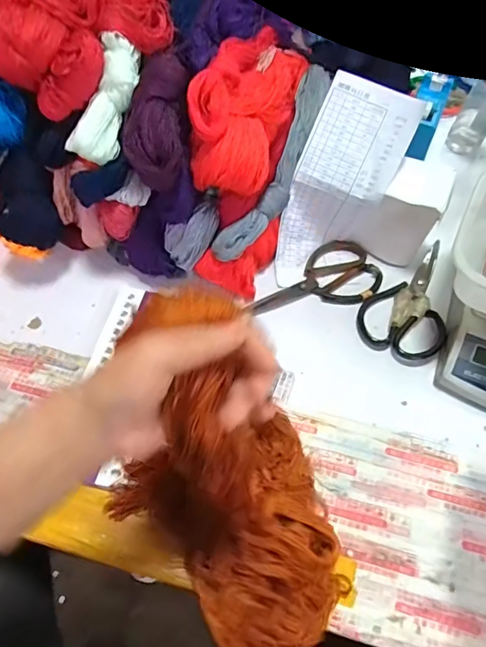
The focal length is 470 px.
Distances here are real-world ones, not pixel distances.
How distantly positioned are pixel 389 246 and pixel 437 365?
181 millimetres

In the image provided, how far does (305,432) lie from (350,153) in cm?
35.6

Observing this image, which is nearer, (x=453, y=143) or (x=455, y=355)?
(x=455, y=355)

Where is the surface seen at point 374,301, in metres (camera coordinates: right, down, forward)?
(0.176, -0.030, 0.633)

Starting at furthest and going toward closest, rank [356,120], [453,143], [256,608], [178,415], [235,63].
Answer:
[453,143]
[356,120]
[235,63]
[256,608]
[178,415]

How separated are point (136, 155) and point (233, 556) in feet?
1.334

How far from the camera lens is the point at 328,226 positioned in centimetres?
68.1

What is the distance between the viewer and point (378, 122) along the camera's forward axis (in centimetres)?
59.8

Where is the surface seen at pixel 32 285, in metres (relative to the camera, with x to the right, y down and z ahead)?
(-0.277, -0.050, 0.623)

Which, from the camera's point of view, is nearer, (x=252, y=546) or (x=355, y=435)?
(x=252, y=546)

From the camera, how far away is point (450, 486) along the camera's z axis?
20.23 inches

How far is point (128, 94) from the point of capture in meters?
0.512

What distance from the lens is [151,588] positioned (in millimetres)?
1026

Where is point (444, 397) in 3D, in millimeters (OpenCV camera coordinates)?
(243, 90, 571)

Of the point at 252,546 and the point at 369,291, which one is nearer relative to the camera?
the point at 252,546

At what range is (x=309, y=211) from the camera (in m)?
0.654

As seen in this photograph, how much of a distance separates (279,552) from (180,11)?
612 mm

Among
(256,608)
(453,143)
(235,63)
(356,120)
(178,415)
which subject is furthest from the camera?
(453,143)

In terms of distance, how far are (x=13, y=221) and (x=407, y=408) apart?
511 millimetres

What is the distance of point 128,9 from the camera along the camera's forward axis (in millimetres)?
501

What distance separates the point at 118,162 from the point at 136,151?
4.2 centimetres

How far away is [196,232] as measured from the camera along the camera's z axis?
1.900 ft

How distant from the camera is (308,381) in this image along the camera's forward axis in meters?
0.572
